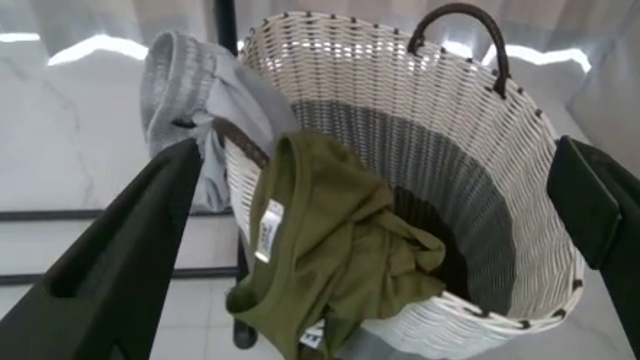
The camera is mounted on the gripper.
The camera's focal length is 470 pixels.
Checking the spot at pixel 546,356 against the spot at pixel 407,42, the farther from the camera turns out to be the spot at pixel 546,356.
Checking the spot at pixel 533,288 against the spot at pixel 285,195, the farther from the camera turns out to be the spot at pixel 533,288.
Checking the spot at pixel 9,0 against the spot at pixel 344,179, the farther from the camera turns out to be the spot at pixel 9,0.
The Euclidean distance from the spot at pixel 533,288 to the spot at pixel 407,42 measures 35 centimeters.
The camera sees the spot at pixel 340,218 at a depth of 39 centimeters.
